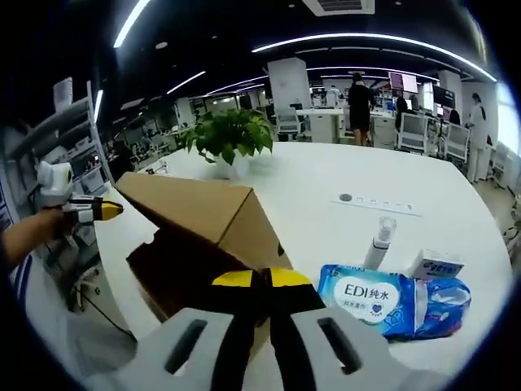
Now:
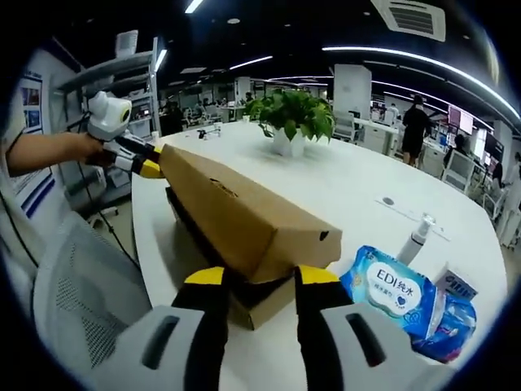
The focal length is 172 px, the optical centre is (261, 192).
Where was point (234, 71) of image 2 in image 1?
[171, 95]
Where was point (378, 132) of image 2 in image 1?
[323, 118]
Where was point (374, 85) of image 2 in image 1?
[309, 72]
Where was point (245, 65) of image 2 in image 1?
[180, 86]
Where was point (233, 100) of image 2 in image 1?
[176, 124]
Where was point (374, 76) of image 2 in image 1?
[309, 64]
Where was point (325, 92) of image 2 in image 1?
[263, 92]
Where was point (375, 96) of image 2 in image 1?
[313, 82]
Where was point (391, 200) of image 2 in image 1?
[349, 195]
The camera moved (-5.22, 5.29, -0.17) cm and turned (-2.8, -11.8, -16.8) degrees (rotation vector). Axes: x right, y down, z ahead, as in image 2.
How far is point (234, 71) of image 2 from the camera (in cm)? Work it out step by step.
Match in image 1: (171, 95)
Lens distortion: too large to triangulate
Depth ≈ 549.2 cm
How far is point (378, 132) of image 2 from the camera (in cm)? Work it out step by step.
Match in image 1: (323, 118)
Lens distortion: too large to triangulate
Depth ≈ 231.8 cm
